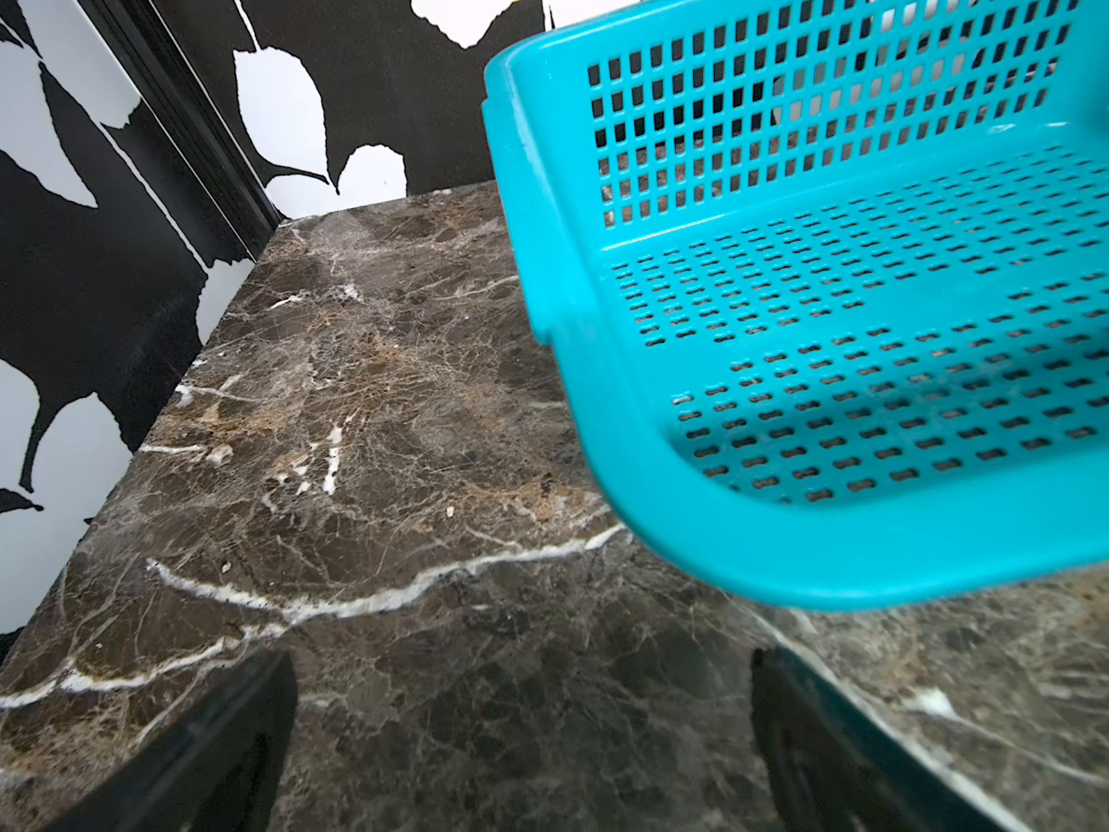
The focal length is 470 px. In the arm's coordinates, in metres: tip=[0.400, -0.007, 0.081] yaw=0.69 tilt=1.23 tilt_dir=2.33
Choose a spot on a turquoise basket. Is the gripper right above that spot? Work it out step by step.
Turquoise basket: at (852, 218)
Going straight down, the gripper lands at: (562, 734)
Error right in the picture ≈ 0.177 m
Error up in the picture ≈ 0.214 m
Picture right, in the arm's axes = (cos(yaw), sin(yaw)) = (cos(0.69), sin(0.69)) = (0.771, 0.637)
Picture up, in the arm's axes = (-sin(yaw), cos(yaw)) = (-0.637, 0.771)
Move = error right × picture right + error up × picture up = 0.177 × (0.771, 0.637) + 0.214 × (-0.637, 0.771) = (0.000, 0.278) m
Target = tip + move = (0.400, -0.007) + (0.000, 0.278) = (0.400, 0.271) m
Distance to move = √(0.000² + 0.278²) = 0.278 m
Lined up (within 0.02 m)? 0.278 ≥ 0.02, so no
